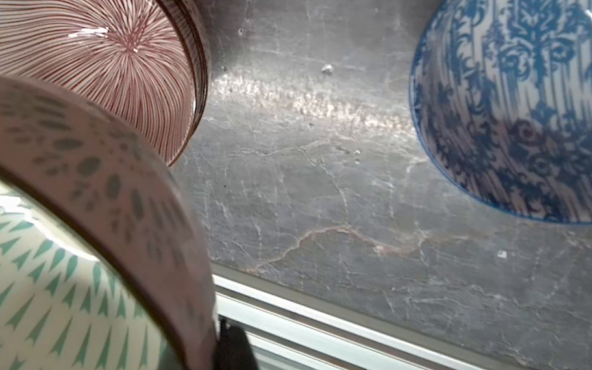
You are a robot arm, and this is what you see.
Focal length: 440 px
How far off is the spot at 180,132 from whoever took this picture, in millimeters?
209 mm.

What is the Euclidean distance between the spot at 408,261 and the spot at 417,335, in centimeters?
6.3 cm.

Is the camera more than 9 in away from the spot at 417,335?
Yep.

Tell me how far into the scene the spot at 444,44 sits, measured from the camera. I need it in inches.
8.3 in.

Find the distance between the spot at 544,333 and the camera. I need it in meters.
0.327 m.

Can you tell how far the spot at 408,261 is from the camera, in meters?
0.314 m.

